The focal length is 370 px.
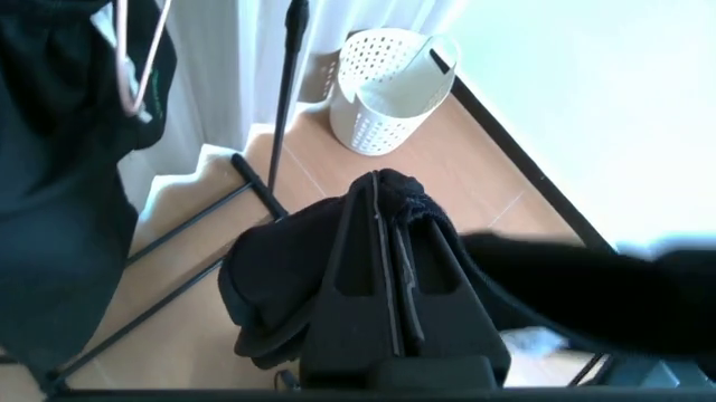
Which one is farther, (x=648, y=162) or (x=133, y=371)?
(x=648, y=162)

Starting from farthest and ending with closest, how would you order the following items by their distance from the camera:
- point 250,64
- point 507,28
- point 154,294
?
point 507,28, point 154,294, point 250,64

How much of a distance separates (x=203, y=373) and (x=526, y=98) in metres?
1.523

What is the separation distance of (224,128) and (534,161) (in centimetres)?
126.7

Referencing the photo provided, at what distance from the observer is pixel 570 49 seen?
1264mm

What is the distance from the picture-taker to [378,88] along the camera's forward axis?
1547 millimetres

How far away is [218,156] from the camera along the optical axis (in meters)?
1.323

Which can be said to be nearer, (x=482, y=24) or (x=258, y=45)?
(x=258, y=45)

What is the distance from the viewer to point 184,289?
112.3 cm

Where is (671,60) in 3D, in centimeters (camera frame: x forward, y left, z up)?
(107.0, -93.9, 41.4)

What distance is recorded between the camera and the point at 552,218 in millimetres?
1604

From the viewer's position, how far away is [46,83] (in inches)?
12.39

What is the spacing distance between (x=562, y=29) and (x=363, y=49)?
69.6 centimetres

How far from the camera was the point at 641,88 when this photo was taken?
1158 millimetres

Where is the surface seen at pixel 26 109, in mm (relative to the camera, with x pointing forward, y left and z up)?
(290, 260, 72)

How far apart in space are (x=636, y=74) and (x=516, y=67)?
16.04 inches

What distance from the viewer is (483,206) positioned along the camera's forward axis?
1.548 m

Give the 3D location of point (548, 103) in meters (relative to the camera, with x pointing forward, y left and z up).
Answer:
(1.416, -0.759, 0.380)

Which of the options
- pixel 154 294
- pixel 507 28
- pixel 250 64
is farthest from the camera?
pixel 507 28

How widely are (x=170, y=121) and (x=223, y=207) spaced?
39.1 cm

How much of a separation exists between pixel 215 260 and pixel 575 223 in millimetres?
1457

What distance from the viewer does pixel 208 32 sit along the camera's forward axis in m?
0.800

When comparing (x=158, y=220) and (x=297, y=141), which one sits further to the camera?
(x=297, y=141)
